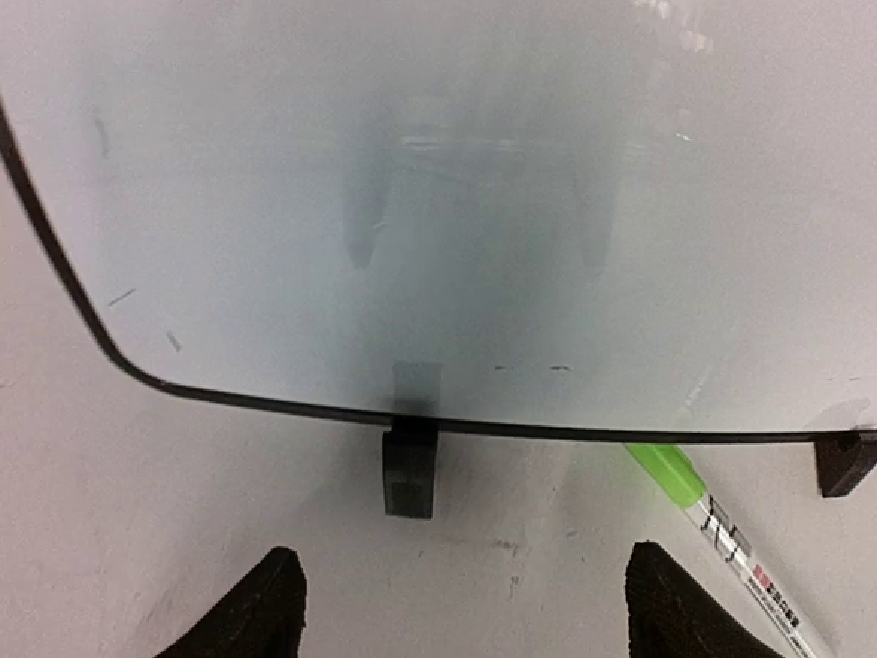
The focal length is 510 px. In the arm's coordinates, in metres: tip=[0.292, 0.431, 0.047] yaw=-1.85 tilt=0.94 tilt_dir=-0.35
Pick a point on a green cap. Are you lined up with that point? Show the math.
Green cap: at (664, 461)
Spot straight below the gripper: (459, 565)
Gap right in the image ≈ 0.064 m
Gap up in the image ≈ 0.029 m
Image right, in the arm's axes = (cos(yaw), sin(yaw)) = (cos(-1.85), sin(-1.85)) = (-0.276, -0.961)
Image up, in the arm's axes = (-sin(yaw), cos(yaw)) = (0.961, -0.276)
Move = gap right × image right + gap up × image up = 0.064 × (-0.276, -0.961) + 0.029 × (0.961, -0.276) = (0.010, -0.070) m
New position = tip + move = (0.292, 0.431) + (0.010, -0.070) = (0.302, 0.361) m
Length of the move = √(0.010² + (-0.070)²) = 0.071 m
Lined up (within 0.02 m)? 0.071 ≥ 0.02, so no
